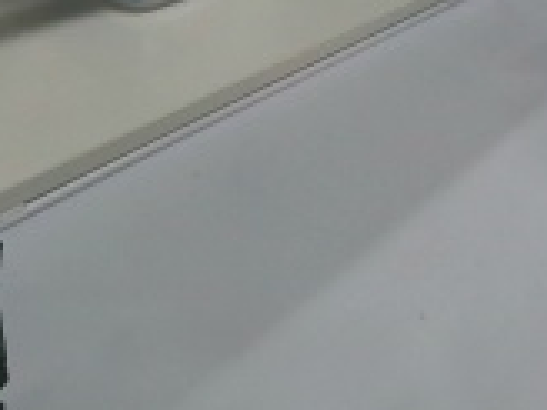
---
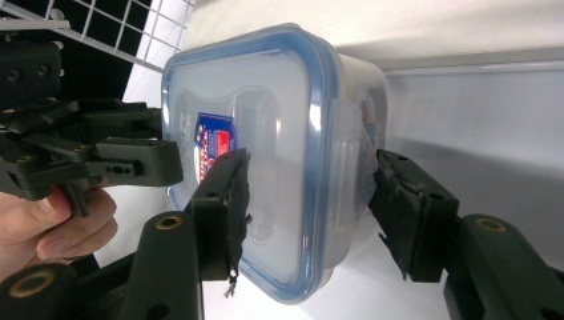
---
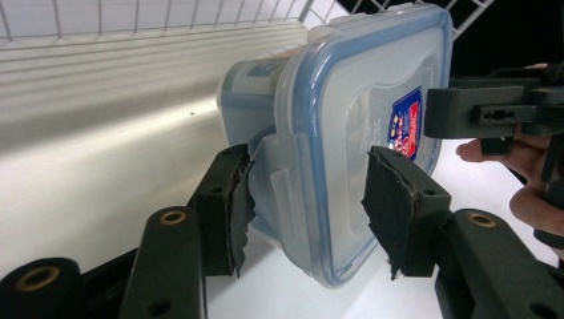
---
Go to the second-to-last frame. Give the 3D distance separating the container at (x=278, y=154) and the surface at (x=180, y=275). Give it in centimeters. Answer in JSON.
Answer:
{"result_cm": 4}
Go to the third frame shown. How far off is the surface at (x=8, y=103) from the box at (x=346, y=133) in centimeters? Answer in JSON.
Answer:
{"result_cm": 18}
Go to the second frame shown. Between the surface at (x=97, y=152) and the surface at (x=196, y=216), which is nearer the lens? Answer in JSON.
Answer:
{"result": "surface at (x=196, y=216)"}
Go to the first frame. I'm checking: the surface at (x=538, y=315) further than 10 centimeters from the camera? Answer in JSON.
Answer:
{"result": true}
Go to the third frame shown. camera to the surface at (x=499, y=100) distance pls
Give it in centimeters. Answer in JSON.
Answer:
{"result_cm": 13}
